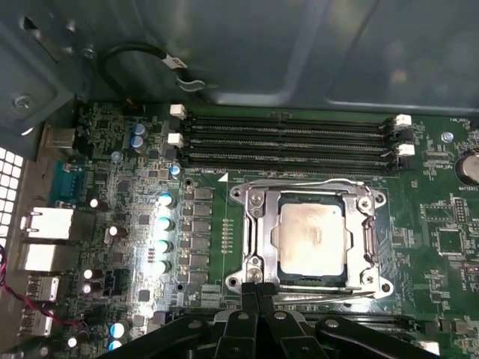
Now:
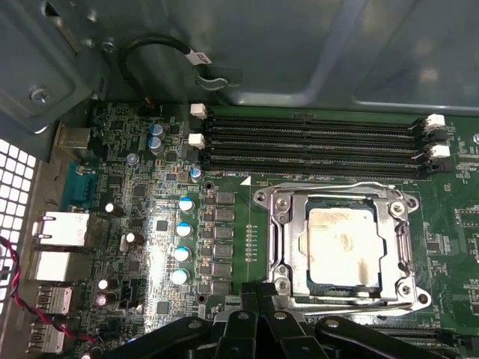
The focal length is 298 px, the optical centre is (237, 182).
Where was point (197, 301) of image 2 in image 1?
[176, 289]
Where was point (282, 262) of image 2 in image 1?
[255, 254]
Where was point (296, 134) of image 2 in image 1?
[271, 133]
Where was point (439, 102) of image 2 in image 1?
[410, 102]
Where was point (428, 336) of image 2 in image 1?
[389, 322]
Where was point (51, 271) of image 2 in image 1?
[38, 262]
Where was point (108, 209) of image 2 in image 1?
[92, 205]
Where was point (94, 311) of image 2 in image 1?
[81, 298]
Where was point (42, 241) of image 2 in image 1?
[30, 234]
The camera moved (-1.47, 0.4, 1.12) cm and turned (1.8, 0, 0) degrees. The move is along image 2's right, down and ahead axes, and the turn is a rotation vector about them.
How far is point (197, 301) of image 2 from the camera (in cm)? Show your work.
In image 1: (176, 289)
Lens distortion: small
With the camera's turn undone = (176, 289) rotated by (-1.8, 0, 0) degrees = (175, 300)
Parallax in x = 175 - 197 = -22 px
Pixels from centre = 175 - 237 = -62 px
Depth = (focal length * move right - pixels from centre * move ahead) / parallax = (298 * (-1.47) - (-62) * 1.12) / (-22) = (-438.06 - (-69.44)) / (-22) = -368.62 / (-22) = 16.8 cm
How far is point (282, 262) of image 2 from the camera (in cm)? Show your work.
In image 1: (255, 254)
Lens distortion: small
With the camera's turn undone = (255, 254) rotated by (-1.8, 0, 0) degrees = (255, 264)
Parallax in x = 255 - 282 = -27 px
Pixels from centre = 255 - 237 = 18 px
Depth = (focal length * move right - pixels from centre * move ahead) / parallax = (298 * (-1.47) - 18 * 1.12) / (-27) = (-438.06 - 20.16) / (-27) = -458.22 / (-27) = 17.0 cm
